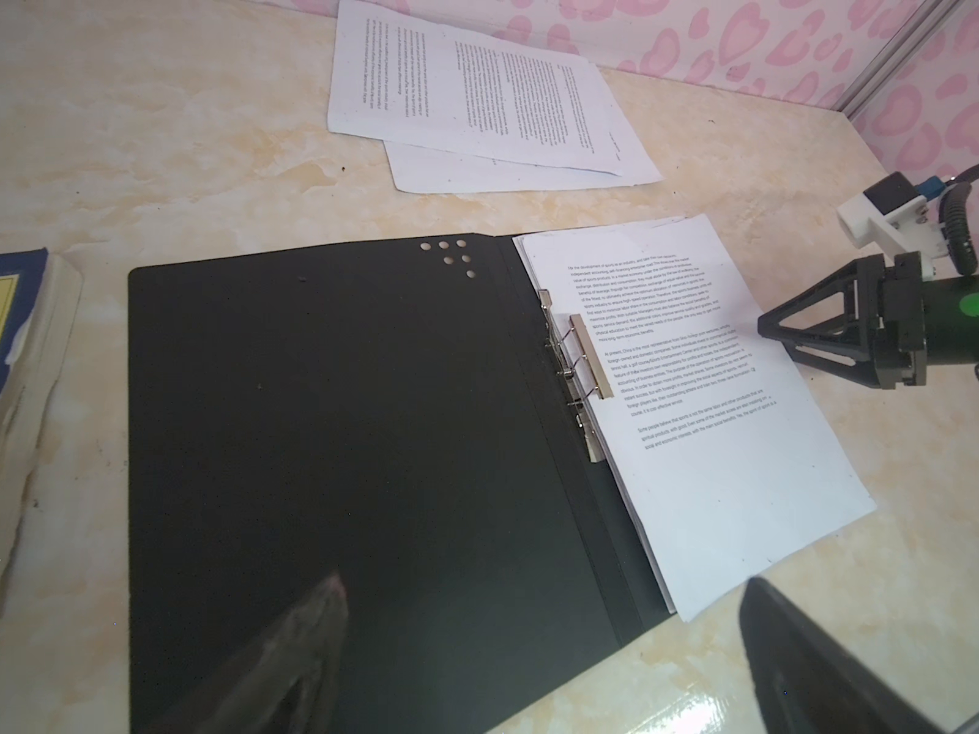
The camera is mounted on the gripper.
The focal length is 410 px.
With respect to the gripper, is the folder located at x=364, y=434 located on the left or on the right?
left
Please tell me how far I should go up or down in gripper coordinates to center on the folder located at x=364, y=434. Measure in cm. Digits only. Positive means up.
-6.5
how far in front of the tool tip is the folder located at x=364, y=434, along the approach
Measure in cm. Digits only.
15.4
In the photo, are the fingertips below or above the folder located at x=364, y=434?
below
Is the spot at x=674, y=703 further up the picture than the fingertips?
no
